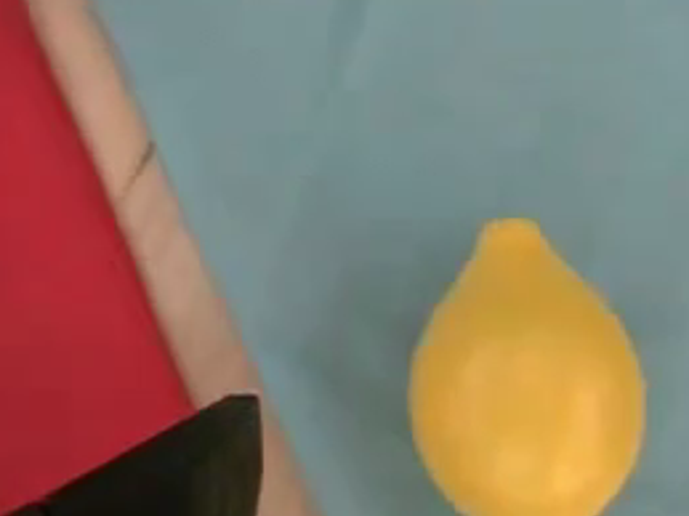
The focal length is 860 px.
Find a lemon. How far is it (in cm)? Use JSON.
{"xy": [528, 392], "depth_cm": 14.9}
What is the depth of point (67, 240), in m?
0.168
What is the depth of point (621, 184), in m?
0.186
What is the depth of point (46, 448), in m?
0.165
